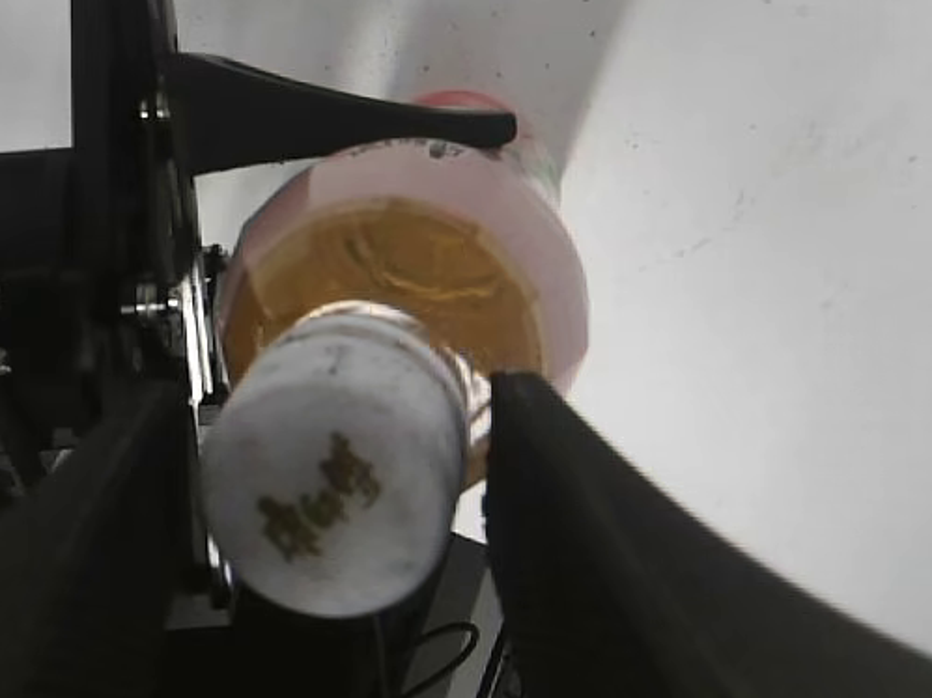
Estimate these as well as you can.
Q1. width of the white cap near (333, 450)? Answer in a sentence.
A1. To grasp the white cap near (333, 450), the gripper must open about 2.6 cm.

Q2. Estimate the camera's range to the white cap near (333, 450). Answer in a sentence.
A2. The white cap near (333, 450) has a depth from the camera of 9.2 cm.

